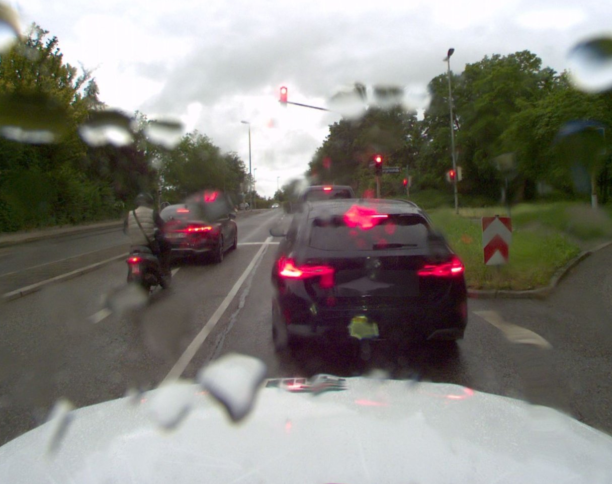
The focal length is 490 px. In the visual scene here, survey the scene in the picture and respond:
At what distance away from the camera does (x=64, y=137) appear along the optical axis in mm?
27739

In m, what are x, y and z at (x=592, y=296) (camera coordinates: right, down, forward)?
(4.00, 0.72, 7.00)

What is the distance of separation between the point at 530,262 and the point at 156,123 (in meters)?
70.6

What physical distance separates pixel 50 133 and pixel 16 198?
533cm

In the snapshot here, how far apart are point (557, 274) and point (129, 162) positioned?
3968 centimetres

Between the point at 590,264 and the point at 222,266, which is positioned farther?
the point at 222,266

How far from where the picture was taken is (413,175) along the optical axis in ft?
165

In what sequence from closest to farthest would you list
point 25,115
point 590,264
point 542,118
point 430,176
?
point 590,264 < point 542,118 < point 25,115 < point 430,176

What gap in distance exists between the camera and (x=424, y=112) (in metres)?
53.5

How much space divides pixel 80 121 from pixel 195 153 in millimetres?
50917

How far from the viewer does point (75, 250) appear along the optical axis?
15.5m

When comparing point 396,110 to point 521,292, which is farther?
point 396,110

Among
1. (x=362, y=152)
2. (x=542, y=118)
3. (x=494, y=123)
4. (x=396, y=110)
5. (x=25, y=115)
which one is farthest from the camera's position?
(x=362, y=152)

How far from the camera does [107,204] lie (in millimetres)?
36489

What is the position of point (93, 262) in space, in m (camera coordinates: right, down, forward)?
(-4.96, 0.44, 11.40)

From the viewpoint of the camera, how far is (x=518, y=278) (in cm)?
765

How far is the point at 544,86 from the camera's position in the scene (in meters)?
39.7

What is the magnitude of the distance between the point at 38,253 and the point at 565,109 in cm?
1882

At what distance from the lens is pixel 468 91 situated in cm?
4711

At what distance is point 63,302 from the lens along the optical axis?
25.4 ft

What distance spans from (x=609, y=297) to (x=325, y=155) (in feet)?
216

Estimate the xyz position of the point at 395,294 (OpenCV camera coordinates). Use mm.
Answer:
(770, 425, 4280)

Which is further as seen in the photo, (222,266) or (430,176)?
(430,176)
